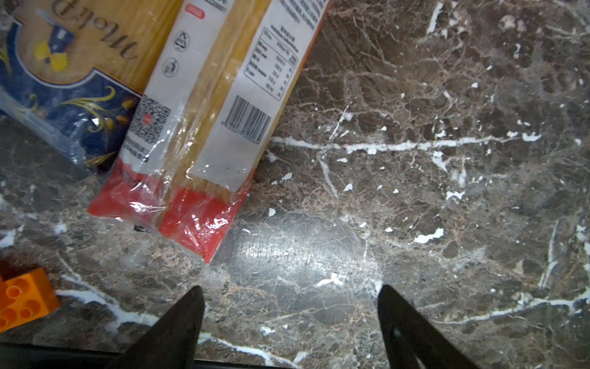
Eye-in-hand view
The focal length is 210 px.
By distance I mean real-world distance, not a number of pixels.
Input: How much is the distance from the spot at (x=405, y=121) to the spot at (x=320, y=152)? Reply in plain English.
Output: My estimate is 81 millimetres.
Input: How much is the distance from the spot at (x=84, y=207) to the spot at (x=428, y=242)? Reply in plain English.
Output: My estimate is 290 millimetres.
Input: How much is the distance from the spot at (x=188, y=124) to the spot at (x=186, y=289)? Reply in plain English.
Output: My estimate is 128 millimetres.
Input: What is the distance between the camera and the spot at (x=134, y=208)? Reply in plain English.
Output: 131 millimetres from the camera.
